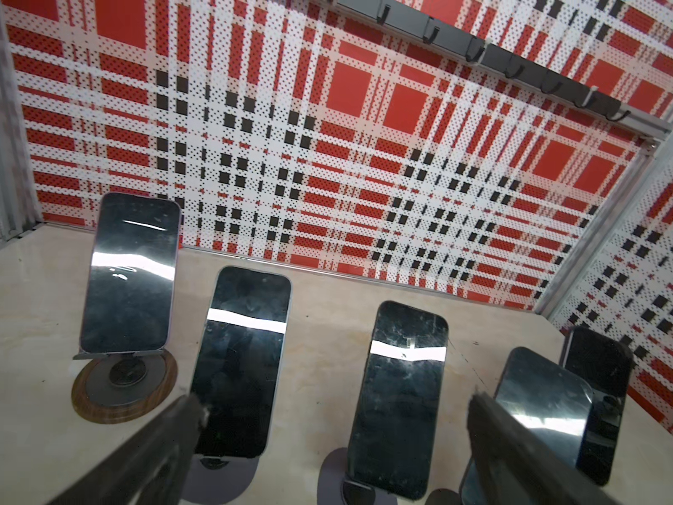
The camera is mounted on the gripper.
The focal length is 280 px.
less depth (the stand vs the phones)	the phones
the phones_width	0.069 m
